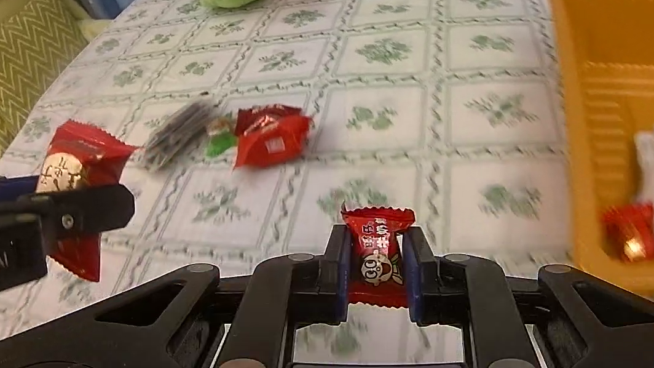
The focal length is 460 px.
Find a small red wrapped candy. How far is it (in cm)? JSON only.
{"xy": [378, 250], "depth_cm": 12.5}
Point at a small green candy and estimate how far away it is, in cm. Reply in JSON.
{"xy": [221, 142], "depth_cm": 36.0}
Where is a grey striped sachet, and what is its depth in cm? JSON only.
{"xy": [178, 136], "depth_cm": 35.0}
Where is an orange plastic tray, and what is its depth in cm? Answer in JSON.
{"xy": [581, 96], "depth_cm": 24.5}
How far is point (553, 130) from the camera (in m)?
0.32
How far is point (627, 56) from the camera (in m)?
0.35
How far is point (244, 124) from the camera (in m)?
0.36
